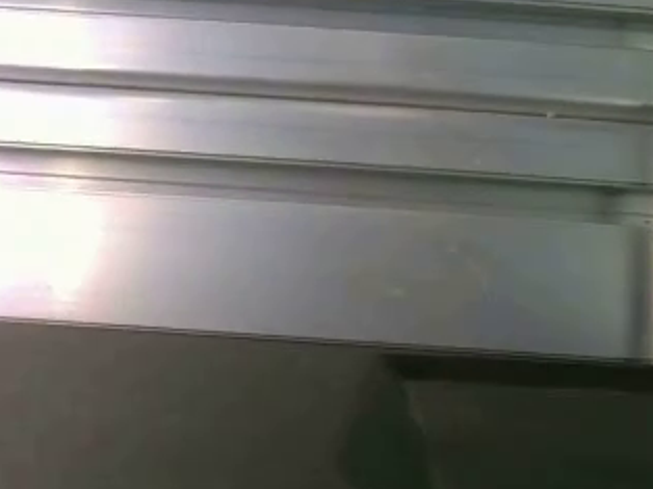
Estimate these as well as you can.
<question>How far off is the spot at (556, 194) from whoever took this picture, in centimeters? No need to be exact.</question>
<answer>About 20 cm.</answer>
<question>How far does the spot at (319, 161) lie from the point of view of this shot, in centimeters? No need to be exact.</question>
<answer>About 20 cm.</answer>
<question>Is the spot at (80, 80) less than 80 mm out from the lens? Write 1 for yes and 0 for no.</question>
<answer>0</answer>
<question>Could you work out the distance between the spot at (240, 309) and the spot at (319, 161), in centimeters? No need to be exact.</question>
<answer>About 4 cm.</answer>
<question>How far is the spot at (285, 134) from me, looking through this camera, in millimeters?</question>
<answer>About 199 mm.</answer>
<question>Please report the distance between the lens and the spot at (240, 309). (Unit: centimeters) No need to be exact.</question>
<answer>About 20 cm.</answer>
